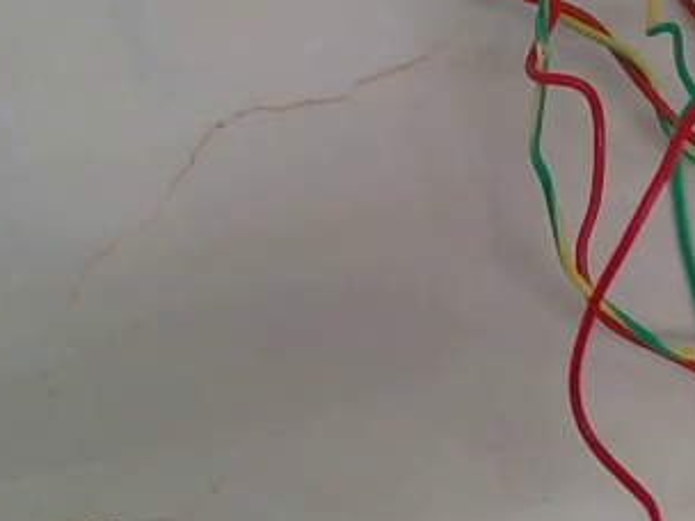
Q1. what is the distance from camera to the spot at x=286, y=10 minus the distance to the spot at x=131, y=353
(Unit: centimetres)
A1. Taking the spot at x=131, y=353 as the reference, the spot at x=286, y=10 is farther away by 4.2cm.

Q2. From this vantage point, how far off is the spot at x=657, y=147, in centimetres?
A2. Measured from the camera, the spot at x=657, y=147 is 26.6cm away.

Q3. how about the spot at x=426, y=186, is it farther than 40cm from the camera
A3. no

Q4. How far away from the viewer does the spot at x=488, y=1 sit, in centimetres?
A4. The spot at x=488, y=1 lies at roughly 28.8cm from the camera.

